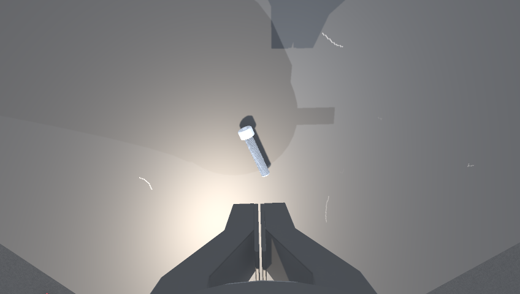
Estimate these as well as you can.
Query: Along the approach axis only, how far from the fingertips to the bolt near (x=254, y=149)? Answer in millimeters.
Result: That'd be 73 mm.
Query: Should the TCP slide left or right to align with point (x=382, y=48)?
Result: The answer is right.
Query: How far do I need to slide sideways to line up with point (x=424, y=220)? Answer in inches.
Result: Probably 4.9 in right.
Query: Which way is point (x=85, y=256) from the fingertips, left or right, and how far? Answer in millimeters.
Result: 133 mm left, roughly.
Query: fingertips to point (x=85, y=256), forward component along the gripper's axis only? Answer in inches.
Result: About 3.2 in along the axis.
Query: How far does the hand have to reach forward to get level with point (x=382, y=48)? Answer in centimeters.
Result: Roughly 8.0 cm.
